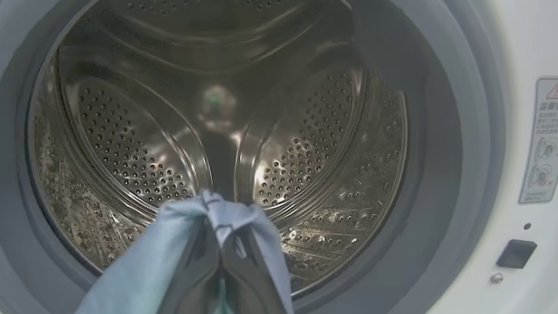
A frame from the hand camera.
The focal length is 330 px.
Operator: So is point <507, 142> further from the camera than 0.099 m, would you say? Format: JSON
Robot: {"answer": true}
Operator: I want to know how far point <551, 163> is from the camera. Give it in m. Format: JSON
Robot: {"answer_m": 0.219}
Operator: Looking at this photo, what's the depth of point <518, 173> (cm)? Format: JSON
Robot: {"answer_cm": 21.9}
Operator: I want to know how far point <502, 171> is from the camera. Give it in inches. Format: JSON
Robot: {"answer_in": 8.6}
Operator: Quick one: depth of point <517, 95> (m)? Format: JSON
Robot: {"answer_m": 0.200}
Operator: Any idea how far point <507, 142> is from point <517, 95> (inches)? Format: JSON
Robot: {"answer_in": 1.1}
